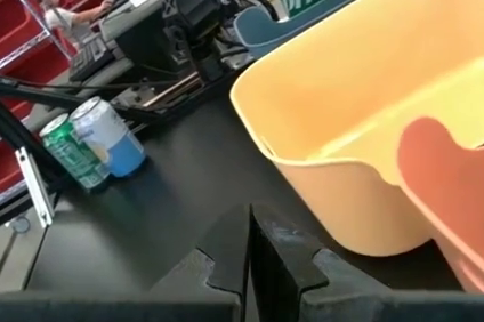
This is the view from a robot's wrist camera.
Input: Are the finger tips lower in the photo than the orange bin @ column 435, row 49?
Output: yes
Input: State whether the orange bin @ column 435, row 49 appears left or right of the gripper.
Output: right
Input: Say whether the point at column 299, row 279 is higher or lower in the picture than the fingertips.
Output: lower
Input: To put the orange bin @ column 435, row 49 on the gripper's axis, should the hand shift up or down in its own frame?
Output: up
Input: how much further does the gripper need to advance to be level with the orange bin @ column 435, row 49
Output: 27.9 centimeters
